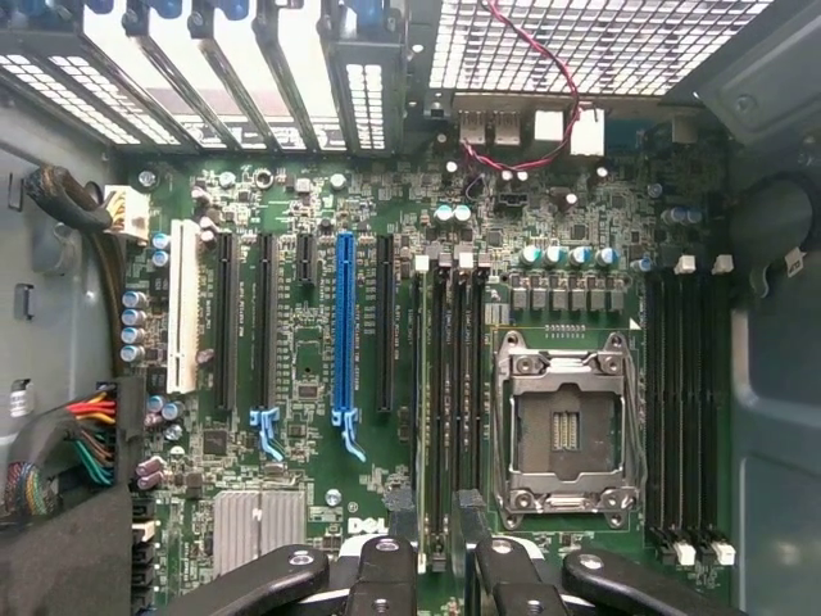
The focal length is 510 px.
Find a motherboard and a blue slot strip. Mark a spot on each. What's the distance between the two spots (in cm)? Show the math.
Motherboard: pixel (352, 333), depth ≈ 26.3 cm
Blue slot strip: pixel (343, 413), depth ≈ 25.5 cm
Difference in the image plane ≈ 4.1 cm
Depth difference = 26.3 - 25.5 = 0.8 cm
Straight-line distance = √(difference in the image plane² + depth difference²) = √(4.1² + 0.8²) = 4.2 cm
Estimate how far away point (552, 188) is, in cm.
27.3
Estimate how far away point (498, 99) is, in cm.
24.1
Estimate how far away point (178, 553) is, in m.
0.260
